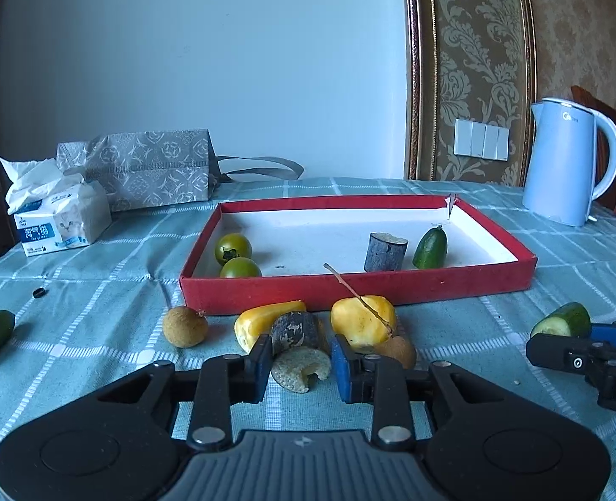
(1) Estimate depth: the red tray at pixel (305, 289). Measure in cm.
Solution: 22.3 cm
(2) Estimate the true distance between the tissue pack at pixel (62, 221) and the dark sugarcane stub at pixel (384, 251). Measure in cm.
Solution: 39.8 cm
(3) Which has more distance from the camera: the dark sugarcane stub at pixel (384, 251) or the point at (269, 124)?
Solution: the point at (269, 124)
(4) Which one is more in the foreground, the point at (338, 355) or the tissue pack at pixel (62, 221)?
Solution: the point at (338, 355)
